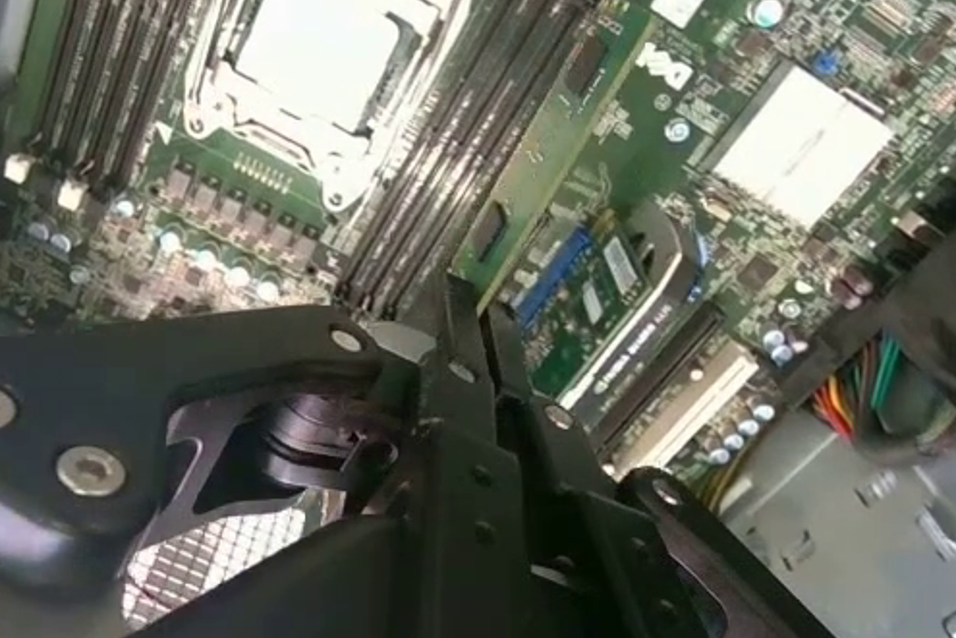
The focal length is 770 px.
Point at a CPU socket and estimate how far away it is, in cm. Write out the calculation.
Pixel: (333, 20)
Edges: (206, 17), (432, 82)
Apparent size = √((432 − 206)² + (82 − 17)²) = 235 px
True size ≈ 7.8 cm
Distance from the camera = focal length × true size ÷ apparent size = 770 × 7.8 ÷ 235 = 25.6 cm
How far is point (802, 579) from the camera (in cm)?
28.1
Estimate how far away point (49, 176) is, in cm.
27.3
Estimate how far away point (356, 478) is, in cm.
11.7
